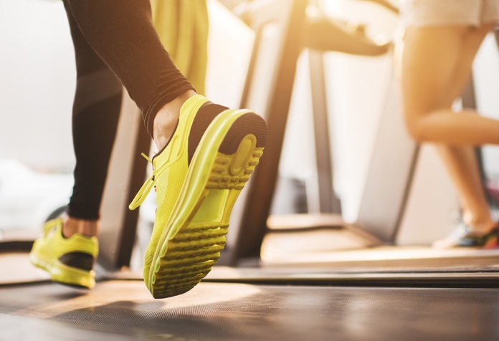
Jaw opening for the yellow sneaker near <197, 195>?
108 millimeters
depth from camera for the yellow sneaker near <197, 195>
783 millimeters
